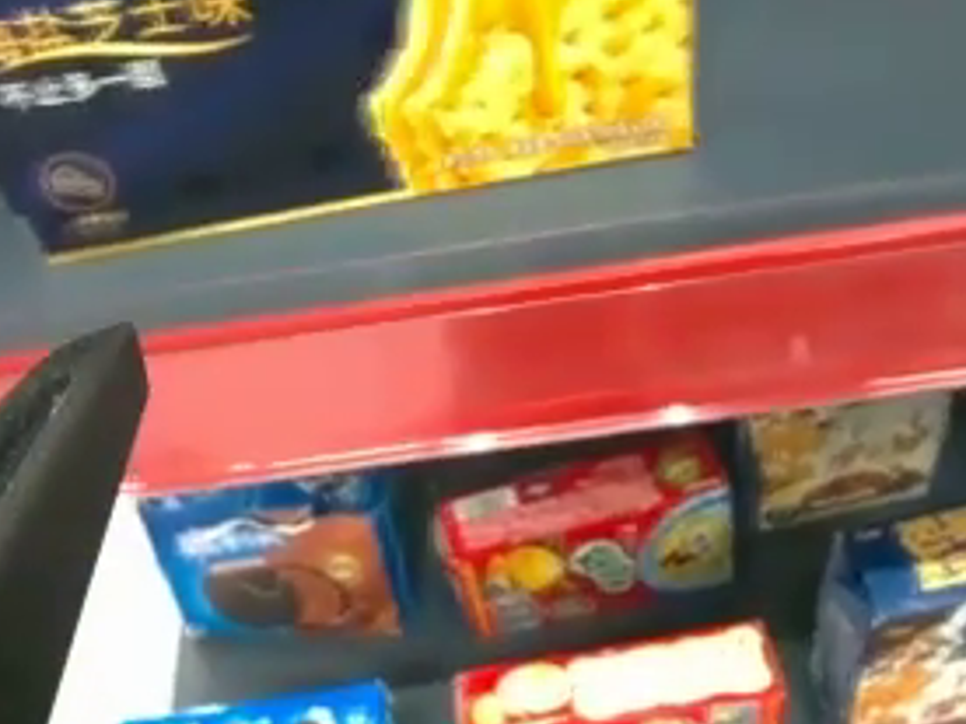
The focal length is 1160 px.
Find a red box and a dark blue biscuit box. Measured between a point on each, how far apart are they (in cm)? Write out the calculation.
Red box: pixel (631, 718), depth ~ 54.2 cm
Dark blue biscuit box: pixel (274, 550), depth ~ 57.8 cm
Difference across the image ~ 19.0 cm
Depth difference = 57.8 - 54.2 = 3.6 cm
Straight-line distance = sqrt(difference across the image**2 + depth difference**2) = sqrt(19.0**2 + 3.6**2) = 19.3 cm
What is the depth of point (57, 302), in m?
0.263
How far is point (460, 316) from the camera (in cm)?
25.1
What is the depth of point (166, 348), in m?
0.253
